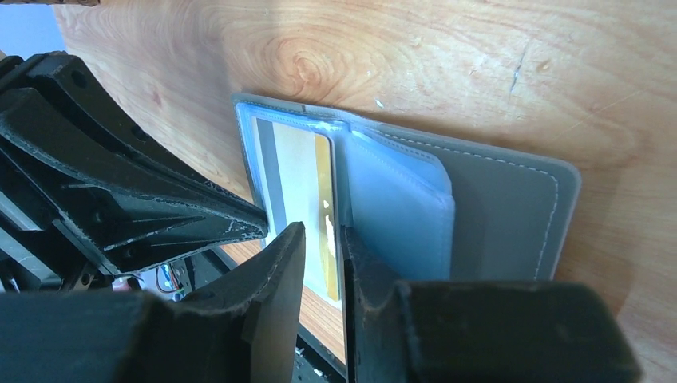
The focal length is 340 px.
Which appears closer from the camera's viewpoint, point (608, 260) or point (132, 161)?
point (608, 260)

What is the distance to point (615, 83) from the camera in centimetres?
7.3

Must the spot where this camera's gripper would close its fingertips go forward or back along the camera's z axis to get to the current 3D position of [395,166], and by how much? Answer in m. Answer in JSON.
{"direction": "back", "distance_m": 0.033}

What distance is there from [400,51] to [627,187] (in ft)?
0.230

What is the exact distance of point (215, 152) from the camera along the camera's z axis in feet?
0.778

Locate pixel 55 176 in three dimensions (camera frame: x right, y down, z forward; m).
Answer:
(-0.116, -0.005, 0.140)

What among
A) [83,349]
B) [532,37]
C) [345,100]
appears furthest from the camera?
[345,100]

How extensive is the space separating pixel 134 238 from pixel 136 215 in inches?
0.47

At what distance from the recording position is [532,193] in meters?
0.091

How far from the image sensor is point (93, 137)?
149 mm

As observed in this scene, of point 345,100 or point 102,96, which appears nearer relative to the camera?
point 345,100

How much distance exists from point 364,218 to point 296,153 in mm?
41

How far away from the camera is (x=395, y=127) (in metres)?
0.118

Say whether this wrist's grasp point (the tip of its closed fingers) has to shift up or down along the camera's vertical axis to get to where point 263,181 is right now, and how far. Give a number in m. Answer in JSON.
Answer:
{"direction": "up", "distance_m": 0.022}

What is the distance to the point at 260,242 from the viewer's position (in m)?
0.227

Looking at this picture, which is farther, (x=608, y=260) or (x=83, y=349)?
(x=608, y=260)

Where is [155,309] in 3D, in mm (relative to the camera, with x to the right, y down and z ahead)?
(-20, 13, 38)

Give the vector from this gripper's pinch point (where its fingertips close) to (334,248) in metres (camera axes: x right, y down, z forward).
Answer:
(0.005, 0.009, 0.007)

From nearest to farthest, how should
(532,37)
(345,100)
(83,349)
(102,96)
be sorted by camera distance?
(83,349)
(532,37)
(345,100)
(102,96)

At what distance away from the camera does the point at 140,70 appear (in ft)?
0.958

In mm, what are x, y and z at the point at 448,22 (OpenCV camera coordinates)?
(31, -46, 94)

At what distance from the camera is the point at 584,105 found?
78mm

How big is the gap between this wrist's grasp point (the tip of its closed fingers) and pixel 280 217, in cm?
3.9

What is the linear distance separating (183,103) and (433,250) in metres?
0.214

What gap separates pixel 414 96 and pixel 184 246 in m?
0.148

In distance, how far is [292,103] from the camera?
155 mm

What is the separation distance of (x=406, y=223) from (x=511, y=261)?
3.4 centimetres
